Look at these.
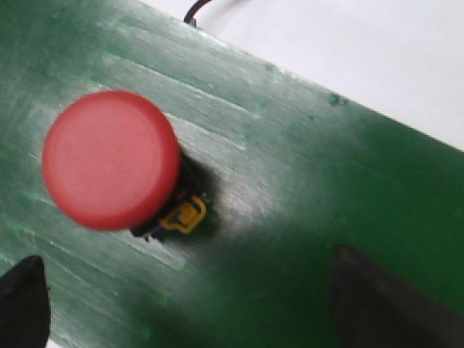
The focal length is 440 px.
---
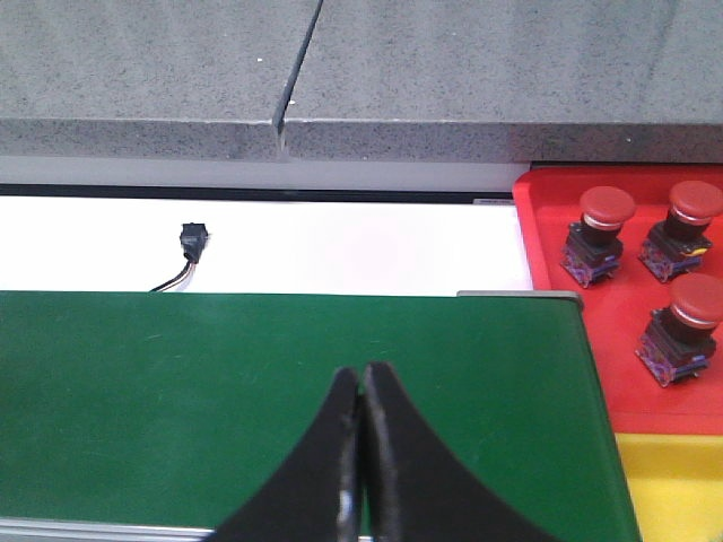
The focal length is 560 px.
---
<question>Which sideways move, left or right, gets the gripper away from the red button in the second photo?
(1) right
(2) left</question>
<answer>2</answer>
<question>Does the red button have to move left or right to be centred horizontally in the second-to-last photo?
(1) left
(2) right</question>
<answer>2</answer>
